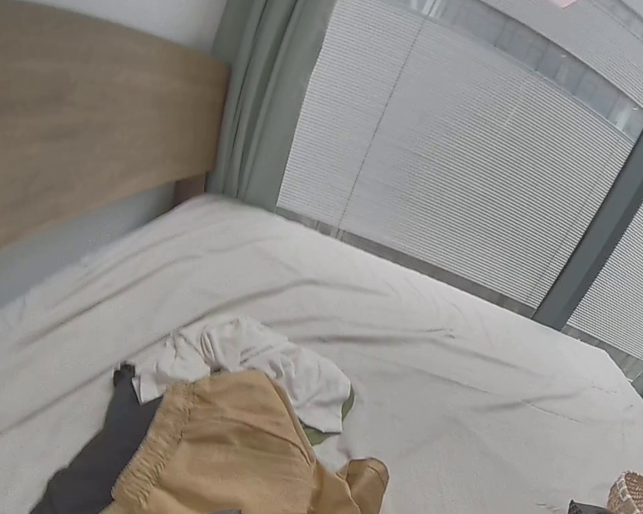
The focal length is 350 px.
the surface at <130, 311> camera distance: 0.626m
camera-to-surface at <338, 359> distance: 0.681m
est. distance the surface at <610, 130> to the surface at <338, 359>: 1.494m
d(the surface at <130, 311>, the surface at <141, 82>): 0.545m
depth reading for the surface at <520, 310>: 1.480m
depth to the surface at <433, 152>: 1.341m
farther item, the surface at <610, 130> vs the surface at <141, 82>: The surface at <610, 130>
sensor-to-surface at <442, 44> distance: 1.213m
